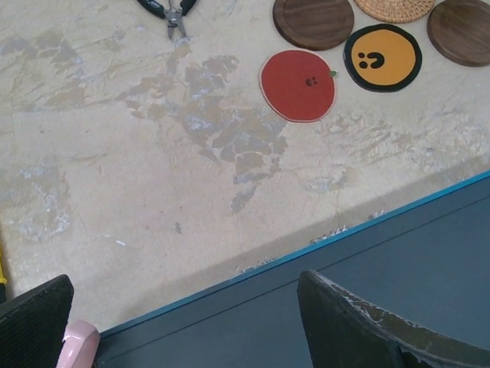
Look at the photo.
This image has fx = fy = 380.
- the red coaster at (296, 79) z-depth: 39.6 cm
- the red coaster at (296, 79) width (real): 7.7 cm
